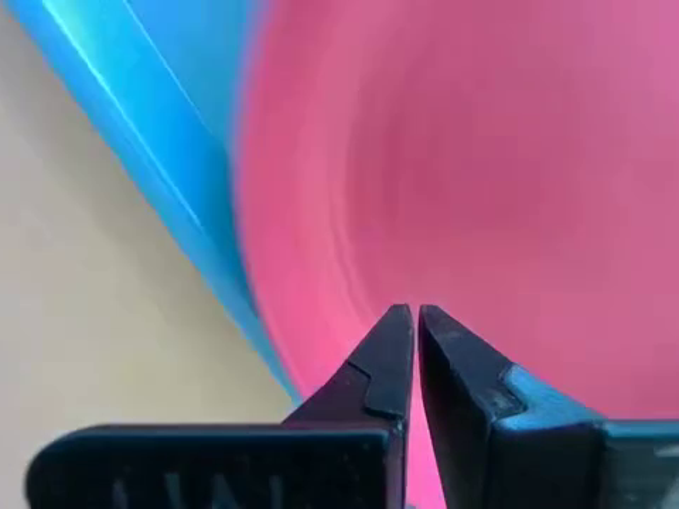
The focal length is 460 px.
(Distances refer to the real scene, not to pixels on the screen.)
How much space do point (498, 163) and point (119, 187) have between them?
0.127 m

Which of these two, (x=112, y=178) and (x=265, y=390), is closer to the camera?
(x=112, y=178)

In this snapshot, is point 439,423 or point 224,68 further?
point 224,68

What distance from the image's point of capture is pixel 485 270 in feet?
0.469

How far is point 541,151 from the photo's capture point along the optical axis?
131mm

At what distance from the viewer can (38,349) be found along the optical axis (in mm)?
190

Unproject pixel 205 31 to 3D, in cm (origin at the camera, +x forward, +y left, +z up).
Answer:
(14.6, 4.1, 6.9)

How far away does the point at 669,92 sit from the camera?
122 mm

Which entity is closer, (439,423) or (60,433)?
(439,423)

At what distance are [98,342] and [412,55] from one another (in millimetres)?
157

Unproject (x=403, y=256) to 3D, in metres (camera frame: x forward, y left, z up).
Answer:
(0.146, -0.021, -0.001)

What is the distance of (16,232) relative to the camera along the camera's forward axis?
0.172 metres

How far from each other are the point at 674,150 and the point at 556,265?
0.153ft

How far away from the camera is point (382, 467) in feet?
0.113

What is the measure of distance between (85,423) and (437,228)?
167 millimetres

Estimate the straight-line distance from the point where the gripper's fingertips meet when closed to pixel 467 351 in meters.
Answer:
0.029

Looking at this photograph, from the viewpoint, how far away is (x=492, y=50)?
124 mm

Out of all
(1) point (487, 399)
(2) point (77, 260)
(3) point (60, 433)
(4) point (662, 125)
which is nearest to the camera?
(1) point (487, 399)

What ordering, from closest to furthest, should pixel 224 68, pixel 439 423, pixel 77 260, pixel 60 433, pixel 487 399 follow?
pixel 487 399
pixel 439 423
pixel 224 68
pixel 77 260
pixel 60 433

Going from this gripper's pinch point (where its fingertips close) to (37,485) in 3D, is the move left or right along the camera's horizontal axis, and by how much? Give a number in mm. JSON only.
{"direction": "left", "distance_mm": 43}

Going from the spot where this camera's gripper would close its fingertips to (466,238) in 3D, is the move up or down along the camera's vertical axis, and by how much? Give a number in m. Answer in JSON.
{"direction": "up", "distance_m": 0.024}

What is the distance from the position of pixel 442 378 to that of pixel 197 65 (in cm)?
12.4

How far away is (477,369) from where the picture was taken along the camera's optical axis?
0.072 m

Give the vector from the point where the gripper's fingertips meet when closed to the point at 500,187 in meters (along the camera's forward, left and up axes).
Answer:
(0.028, -0.029, 0.039)

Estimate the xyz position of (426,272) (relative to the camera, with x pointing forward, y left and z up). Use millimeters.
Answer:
(146, -28, -6)

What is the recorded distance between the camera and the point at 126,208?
0.552 feet
